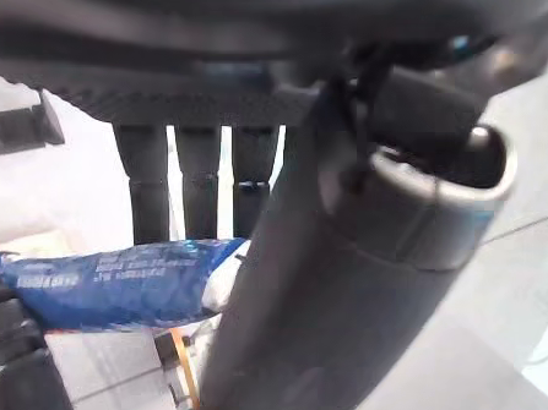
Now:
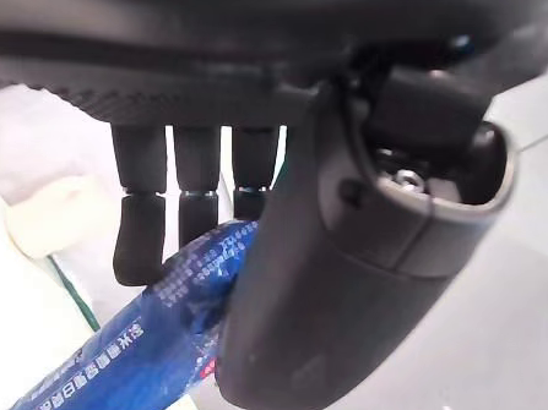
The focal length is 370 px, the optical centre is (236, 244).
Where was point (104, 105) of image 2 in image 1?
on the gripper
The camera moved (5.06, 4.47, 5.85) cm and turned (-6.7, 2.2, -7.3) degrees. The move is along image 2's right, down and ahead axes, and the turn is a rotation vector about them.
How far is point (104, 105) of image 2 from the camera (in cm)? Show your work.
Same point in image 1: it moves with the camera, so can't triangulate
Depth: about 4.9 cm
